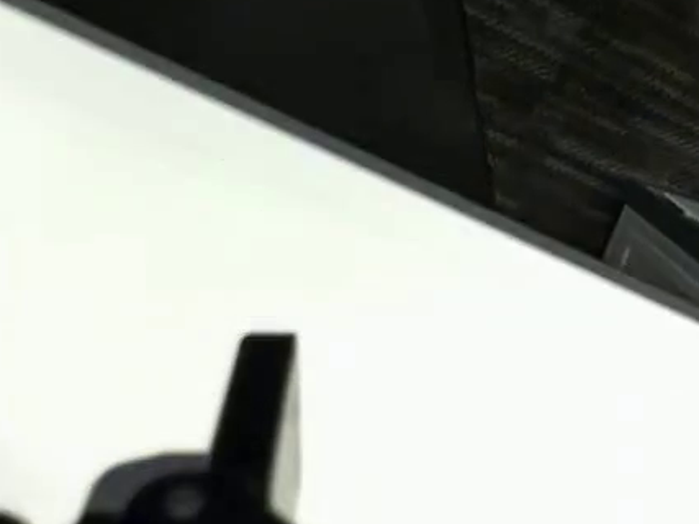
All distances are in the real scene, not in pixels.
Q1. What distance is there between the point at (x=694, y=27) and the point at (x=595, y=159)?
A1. 0.181 m

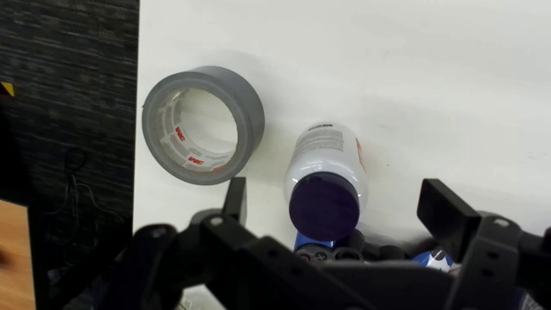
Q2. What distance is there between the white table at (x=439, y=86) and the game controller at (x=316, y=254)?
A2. 0.184 m

